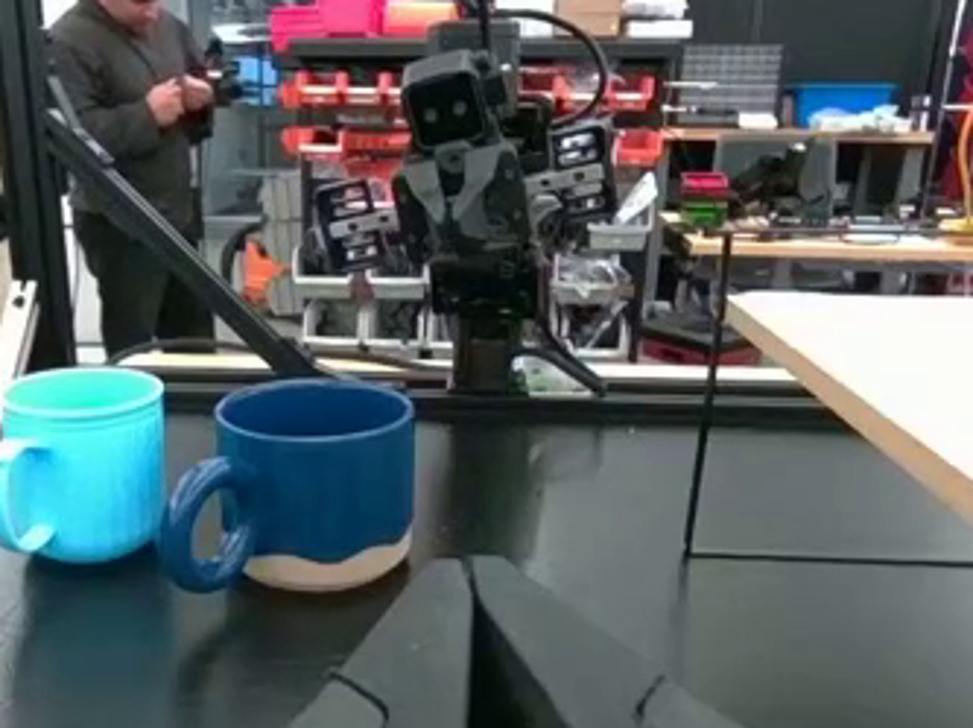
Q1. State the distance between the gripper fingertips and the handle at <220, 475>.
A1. 13.9 inches

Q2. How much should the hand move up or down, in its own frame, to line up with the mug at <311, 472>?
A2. 4.8 inches down

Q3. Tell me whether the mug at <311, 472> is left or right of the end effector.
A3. left

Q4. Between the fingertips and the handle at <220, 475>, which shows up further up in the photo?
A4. the handle at <220, 475>

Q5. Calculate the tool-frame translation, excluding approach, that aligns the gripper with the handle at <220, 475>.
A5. 3.2 inches to the left, 4.7 inches down

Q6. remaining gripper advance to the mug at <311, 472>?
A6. 13.1 inches

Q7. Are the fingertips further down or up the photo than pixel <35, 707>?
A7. up

